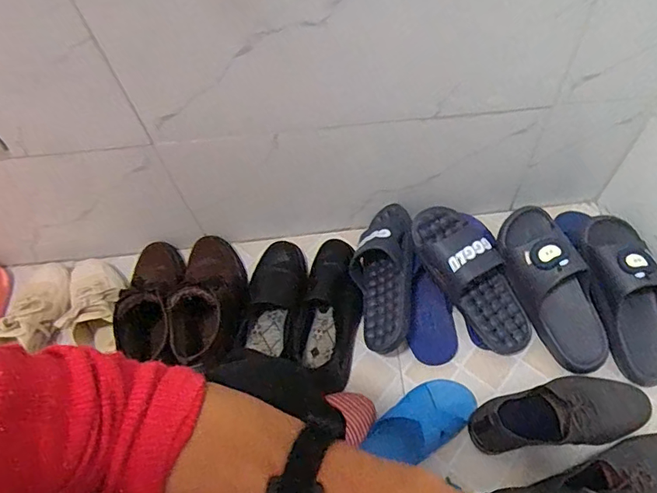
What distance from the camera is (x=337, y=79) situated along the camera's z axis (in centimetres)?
69.8

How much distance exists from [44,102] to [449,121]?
0.604m

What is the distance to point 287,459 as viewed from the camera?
1.008 feet

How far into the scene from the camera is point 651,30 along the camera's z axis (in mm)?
619

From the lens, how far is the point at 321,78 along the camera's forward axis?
696mm

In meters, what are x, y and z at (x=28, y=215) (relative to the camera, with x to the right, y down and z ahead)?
(-0.559, -0.059, 0.953)

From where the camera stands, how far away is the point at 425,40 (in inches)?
25.84

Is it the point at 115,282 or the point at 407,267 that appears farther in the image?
the point at 115,282

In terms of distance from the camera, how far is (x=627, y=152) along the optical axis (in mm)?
830

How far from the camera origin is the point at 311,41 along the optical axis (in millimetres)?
643

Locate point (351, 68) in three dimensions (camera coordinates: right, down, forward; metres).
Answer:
(0.034, -0.250, 0.684)

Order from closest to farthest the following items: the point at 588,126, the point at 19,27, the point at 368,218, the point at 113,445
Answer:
1. the point at 113,445
2. the point at 19,27
3. the point at 588,126
4. the point at 368,218

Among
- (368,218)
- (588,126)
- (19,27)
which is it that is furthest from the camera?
(368,218)

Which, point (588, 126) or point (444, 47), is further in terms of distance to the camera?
point (588, 126)

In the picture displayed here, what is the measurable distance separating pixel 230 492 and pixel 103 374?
0.349 feet

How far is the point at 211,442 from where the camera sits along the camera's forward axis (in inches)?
12.35

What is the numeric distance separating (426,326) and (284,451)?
0.564 meters

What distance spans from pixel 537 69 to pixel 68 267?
3.164 ft

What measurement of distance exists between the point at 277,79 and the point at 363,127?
0.152 meters

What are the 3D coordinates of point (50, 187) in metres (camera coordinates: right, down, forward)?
(-0.480, -0.102, 0.882)

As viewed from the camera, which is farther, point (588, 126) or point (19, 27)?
point (588, 126)

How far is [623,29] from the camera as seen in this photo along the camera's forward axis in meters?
0.617

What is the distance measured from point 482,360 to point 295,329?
0.333 meters
